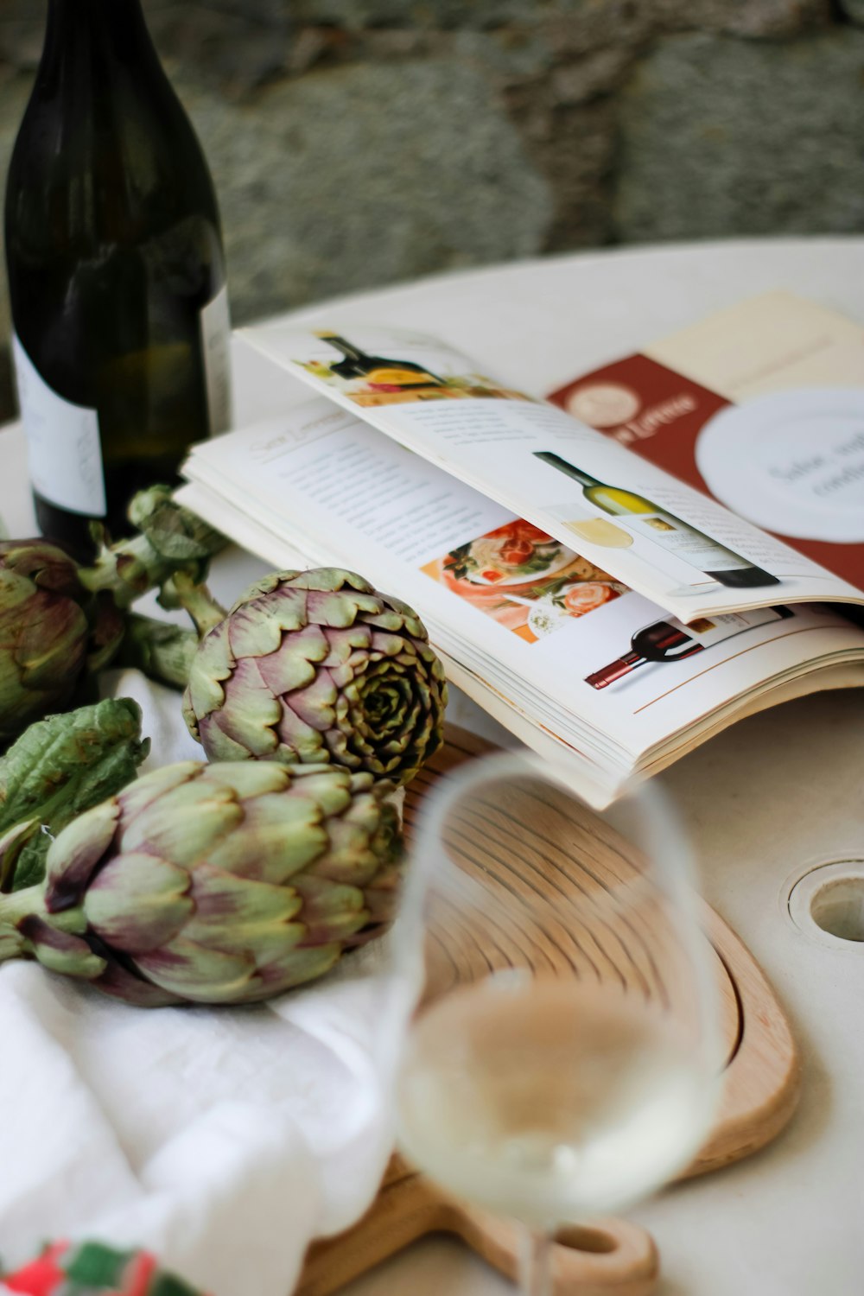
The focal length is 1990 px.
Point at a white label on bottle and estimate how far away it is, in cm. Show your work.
Position in the image: (60, 442)
Edge pixels: (13, 334), (91, 516)
Apparent size = sqrt((91 - 13)**2 + (516 - 334)**2) = 198 px
True size ~ 8.1 cm
Distance from the camera = focal length * true size / apparent size = 1990 * 8.1 / 198 = 81.4 cm
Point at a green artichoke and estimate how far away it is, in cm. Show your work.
Position in the image: (319, 679)
Edge pixels: (192, 666), (446, 689)
Apparent size = sqrt((446 - 192)**2 + (689 - 666)**2) = 255 px
True size ~ 8.5 cm
Distance from the camera = focal length * true size / apparent size = 1990 * 8.5 / 255 = 66.3 cm
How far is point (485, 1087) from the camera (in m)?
0.533
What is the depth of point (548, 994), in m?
0.553
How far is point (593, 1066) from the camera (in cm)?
53.9
